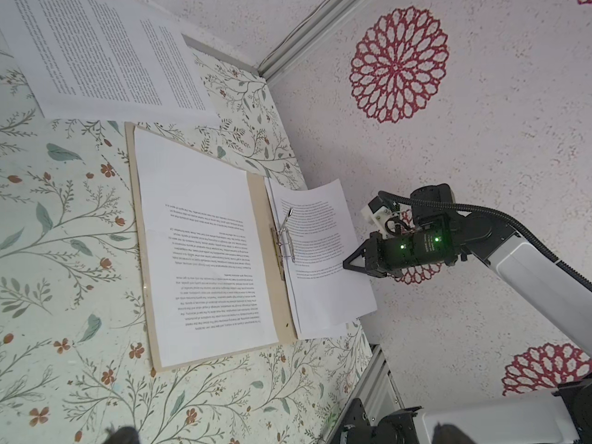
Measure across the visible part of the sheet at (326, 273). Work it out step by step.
Actual size ≈ 30.9 cm
Edges: (308, 190), (339, 333)
Size in pixels = √((339 - 308)² + (333 - 190)²) = 146 px
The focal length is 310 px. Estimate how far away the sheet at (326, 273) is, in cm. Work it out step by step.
Depth = focal length · actual size / size in pixels = 310 · 30.9 / 146 = 65.6 cm
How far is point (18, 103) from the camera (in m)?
0.317
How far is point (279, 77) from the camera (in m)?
0.812
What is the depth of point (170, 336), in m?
0.365
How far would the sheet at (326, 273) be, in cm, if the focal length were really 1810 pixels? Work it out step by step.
Depth = focal length · actual size / size in pixels = 1810 · 30.9 / 146 = 383.1 cm
